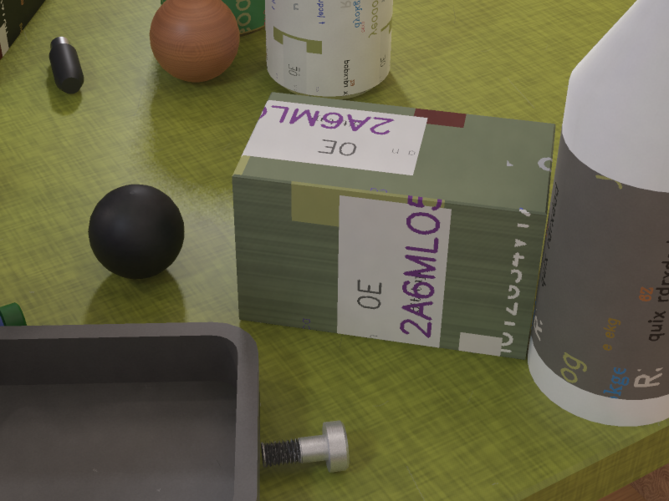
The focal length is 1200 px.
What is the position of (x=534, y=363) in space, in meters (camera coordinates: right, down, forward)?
(0.083, 0.047, 0.493)

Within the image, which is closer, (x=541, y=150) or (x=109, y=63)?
(x=541, y=150)

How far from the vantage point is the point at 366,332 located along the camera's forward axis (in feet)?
1.685

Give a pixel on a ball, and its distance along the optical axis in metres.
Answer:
(194, 38), 0.651 metres

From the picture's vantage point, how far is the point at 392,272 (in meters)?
0.491

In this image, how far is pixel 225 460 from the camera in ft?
1.496

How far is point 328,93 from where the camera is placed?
2.174 ft

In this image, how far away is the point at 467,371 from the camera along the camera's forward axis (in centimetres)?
50.0

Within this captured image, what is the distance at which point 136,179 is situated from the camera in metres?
0.608

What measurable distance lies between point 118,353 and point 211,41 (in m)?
0.235

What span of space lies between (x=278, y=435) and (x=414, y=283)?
3.28 inches

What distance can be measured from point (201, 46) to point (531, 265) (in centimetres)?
26.1

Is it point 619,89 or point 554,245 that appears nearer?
point 619,89

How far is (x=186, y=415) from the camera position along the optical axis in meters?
0.475

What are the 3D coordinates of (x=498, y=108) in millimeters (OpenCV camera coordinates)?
(92, -79, 667)

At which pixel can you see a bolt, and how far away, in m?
(311, 448), 0.448 m

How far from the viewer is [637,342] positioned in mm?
449

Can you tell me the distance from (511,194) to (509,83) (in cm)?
23.5

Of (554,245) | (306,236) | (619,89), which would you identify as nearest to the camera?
(619,89)
